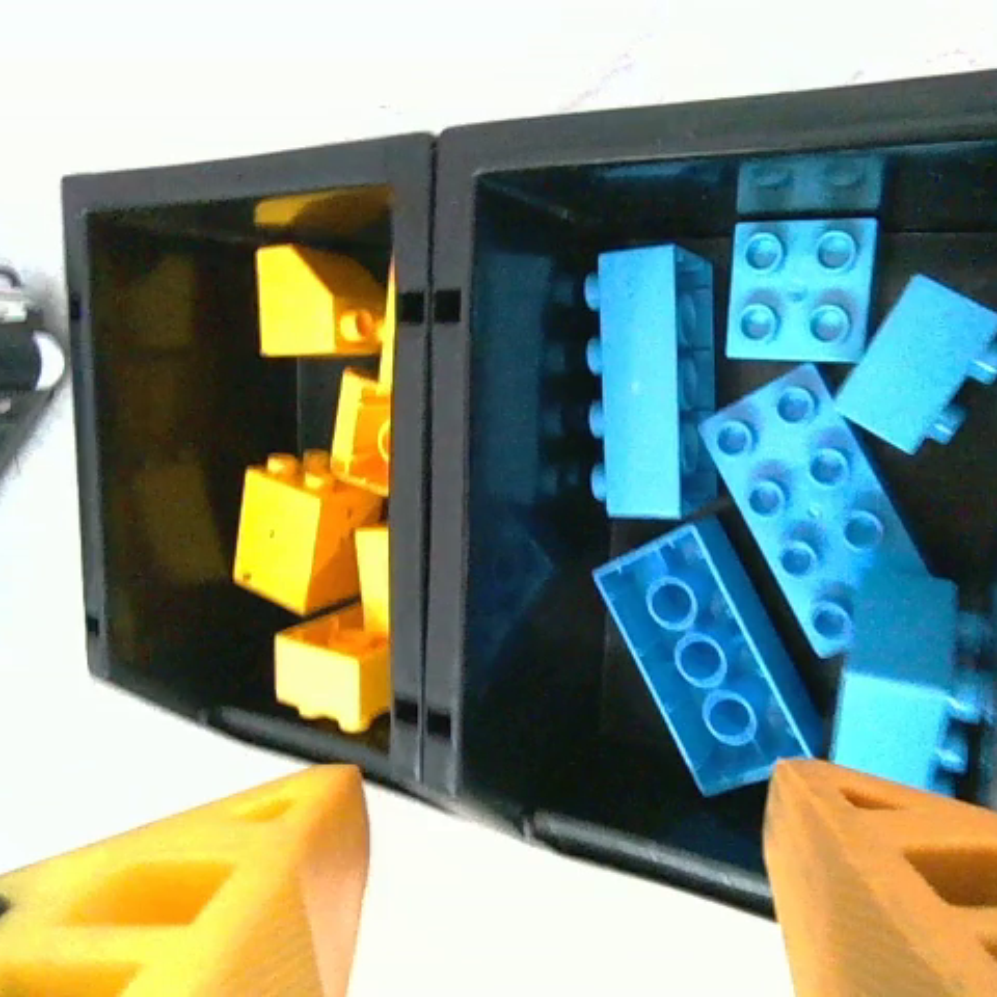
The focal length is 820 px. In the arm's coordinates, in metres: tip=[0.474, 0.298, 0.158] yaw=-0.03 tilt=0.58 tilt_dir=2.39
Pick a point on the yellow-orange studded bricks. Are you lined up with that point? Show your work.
Yellow-orange studded bricks: at (302, 530)
Where the gripper would land: (777, 604)
Gap right in the image ≈ -0.141 m
Gap up in the image ≈ 0.014 m
Image right, in the arm's axes = (cos(yaw), sin(yaw)) = (cos(-0.03), sin(-0.03)) = (1.000, -0.030)
Image up, in the arm's axes = (-sin(yaw), cos(yaw)) = (0.030, 1.000)
Move = gap right × image right + gap up × image up = -0.141 × (1.000, -0.030) + 0.014 × (0.030, 1.000) = (-0.141, 0.018) m
New position = tip + move = (0.474, 0.298) + (-0.141, 0.018) = (0.333, 0.316) m
Length of the move = √((-0.141)² + 0.018²) = 0.142 m
Lined up (within 0.02 m)? 0.142 ≥ 0.02, so no
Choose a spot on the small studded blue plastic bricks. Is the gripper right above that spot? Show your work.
Small studded blue plastic bricks: at (800, 501)
Where the gripper would land: (777, 604)
Gap right in the image ≈ 0.005 m
Gap up in the image ≈ 0.025 m
Image right, in the arm's axes = (cos(yaw), sin(yaw)) = (cos(-0.03), sin(-0.03)) = (1.000, -0.030)
Image up, in the arm's axes = (-sin(yaw), cos(yaw)) = (0.030, 1.000)
Move = gap right × image right + gap up × image up = 0.005 × (1.000, -0.030) + 0.025 × (0.030, 1.000) = (0.006, 0.025) m
New position = tip + move = (0.474, 0.298) + (0.006, 0.025) = (0.480, 0.323) m
Length of the move = √(0.006² + 0.025²) = 0.026 m
Lined up (within 0.02 m)? 0.026 ≥ 0.02, so no
